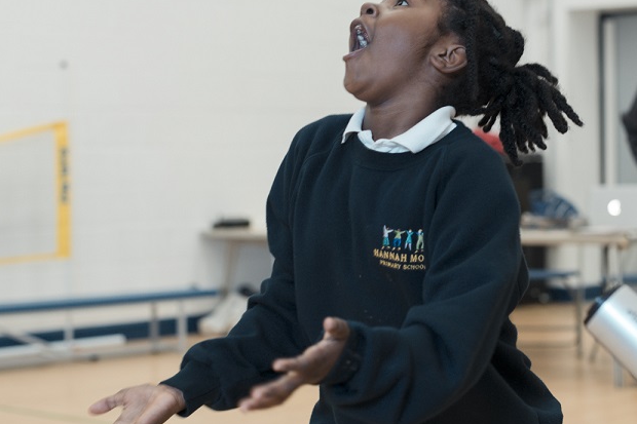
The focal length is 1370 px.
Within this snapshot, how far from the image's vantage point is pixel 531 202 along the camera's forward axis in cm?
879

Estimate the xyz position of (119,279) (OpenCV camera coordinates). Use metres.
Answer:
(-1.11, 0.38, 7.78)

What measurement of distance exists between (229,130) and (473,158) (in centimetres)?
661

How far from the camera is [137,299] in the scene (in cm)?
707

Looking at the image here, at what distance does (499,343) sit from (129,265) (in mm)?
6166

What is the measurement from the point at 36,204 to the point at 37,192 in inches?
2.5

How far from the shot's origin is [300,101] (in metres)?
8.57

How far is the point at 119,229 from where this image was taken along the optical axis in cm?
776

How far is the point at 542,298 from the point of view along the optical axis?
910 cm

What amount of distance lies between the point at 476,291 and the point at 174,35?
21.8ft

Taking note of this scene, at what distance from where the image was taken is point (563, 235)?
654 cm

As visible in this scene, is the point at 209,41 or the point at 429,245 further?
the point at 209,41

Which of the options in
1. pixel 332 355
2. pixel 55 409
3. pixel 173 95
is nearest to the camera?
pixel 332 355

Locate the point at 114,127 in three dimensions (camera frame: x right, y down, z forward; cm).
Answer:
(-114, -47, 773)

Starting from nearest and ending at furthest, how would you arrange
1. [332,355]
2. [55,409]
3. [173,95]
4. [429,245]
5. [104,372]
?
[332,355]
[429,245]
[55,409]
[104,372]
[173,95]

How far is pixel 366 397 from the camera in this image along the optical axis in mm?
1370

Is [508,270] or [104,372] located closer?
[508,270]

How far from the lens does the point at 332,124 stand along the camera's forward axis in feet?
6.31

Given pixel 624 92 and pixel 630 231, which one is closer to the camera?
pixel 630 231

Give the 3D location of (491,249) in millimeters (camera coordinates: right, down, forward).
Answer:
(198, 44, 1561)

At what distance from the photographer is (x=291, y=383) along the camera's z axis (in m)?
1.28

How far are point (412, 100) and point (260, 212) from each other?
6.73 m

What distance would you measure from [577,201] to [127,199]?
10.5ft
